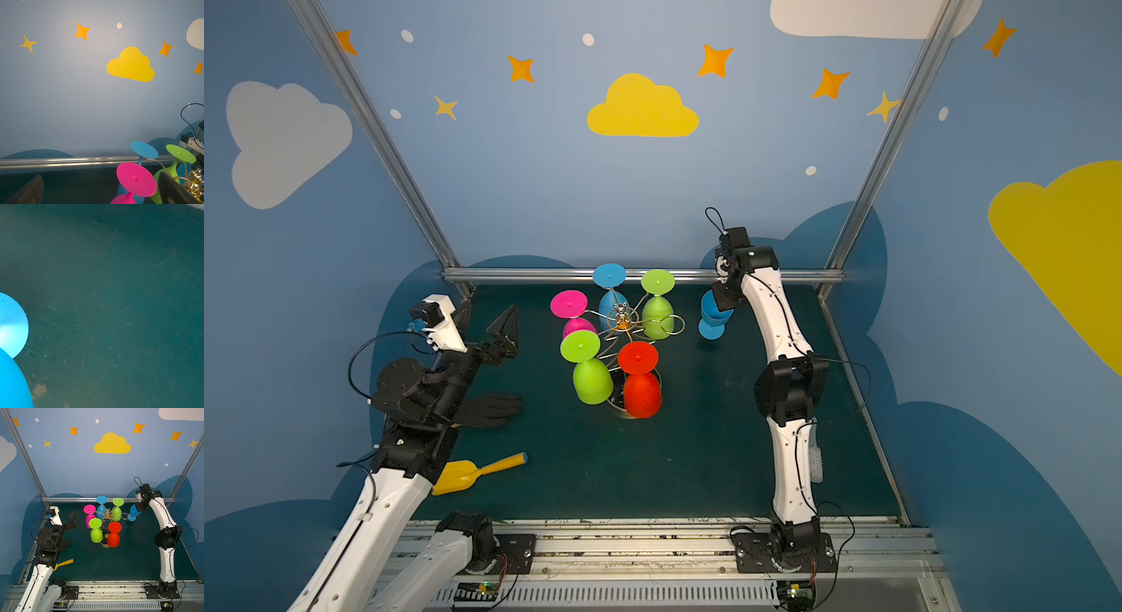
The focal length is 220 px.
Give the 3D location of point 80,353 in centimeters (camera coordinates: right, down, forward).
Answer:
(-2.9, 5.7, 28.8)

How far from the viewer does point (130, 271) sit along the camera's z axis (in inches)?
12.61

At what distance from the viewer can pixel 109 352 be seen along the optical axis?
0.305m

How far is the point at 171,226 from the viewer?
13.64 inches

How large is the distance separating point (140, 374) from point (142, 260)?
14.4 centimetres

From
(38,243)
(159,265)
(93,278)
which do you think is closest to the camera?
(38,243)

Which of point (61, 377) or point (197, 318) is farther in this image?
point (197, 318)

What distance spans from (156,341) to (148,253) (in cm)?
11.1

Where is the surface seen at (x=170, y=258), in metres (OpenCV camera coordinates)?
(0.085, -0.059, 0.346)

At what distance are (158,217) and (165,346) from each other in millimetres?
162

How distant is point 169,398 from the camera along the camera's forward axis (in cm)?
34.1

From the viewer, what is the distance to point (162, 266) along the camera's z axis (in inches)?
13.40

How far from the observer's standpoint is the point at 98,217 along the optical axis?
30.2 cm

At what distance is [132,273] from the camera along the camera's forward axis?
32.2 centimetres

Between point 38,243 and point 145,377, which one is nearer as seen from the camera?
point 38,243

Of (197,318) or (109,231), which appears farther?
(197,318)

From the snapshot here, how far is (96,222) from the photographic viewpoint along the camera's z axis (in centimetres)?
30.1

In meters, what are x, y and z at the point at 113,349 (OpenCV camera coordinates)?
(0.012, 0.054, 0.307)

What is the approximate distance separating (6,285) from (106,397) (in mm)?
189

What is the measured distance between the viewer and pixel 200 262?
365 mm

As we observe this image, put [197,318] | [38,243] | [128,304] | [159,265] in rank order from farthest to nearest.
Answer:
[197,318]
[159,265]
[128,304]
[38,243]

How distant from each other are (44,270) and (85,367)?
0.129 m

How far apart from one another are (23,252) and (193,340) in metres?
0.261
